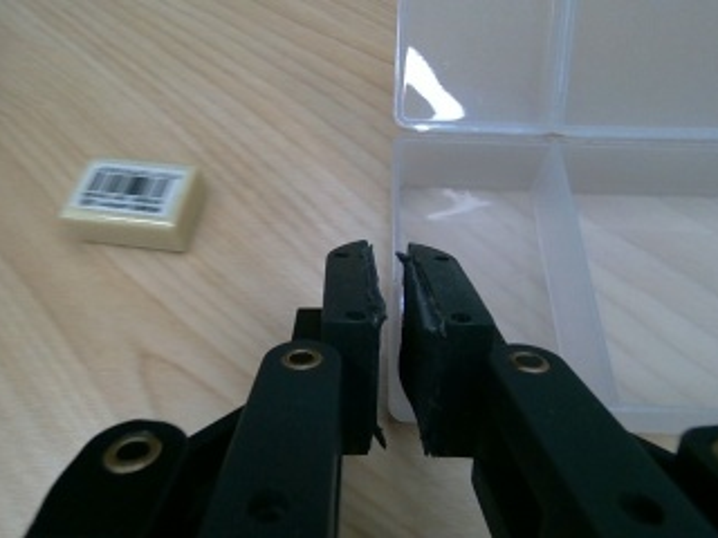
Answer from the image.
1. What's the small cream eraser's width?
23 mm
2. What would a ruler say the small cream eraser is, lengthwise?
33 mm
